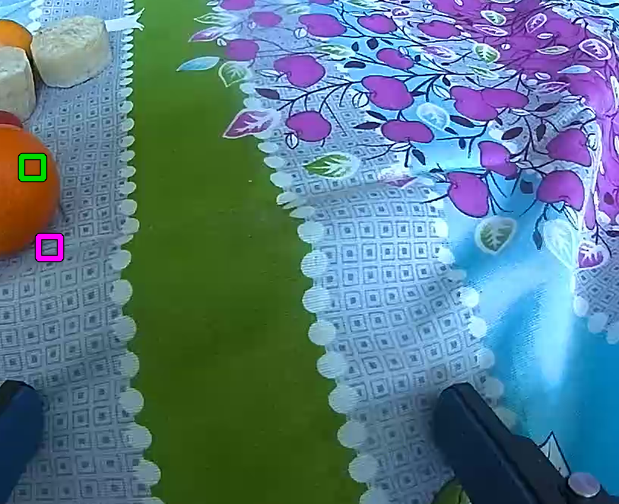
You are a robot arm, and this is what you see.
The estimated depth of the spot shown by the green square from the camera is 0.110 m.
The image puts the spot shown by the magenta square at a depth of 0.121 m.
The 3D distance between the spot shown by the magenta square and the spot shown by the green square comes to 0.025 m.
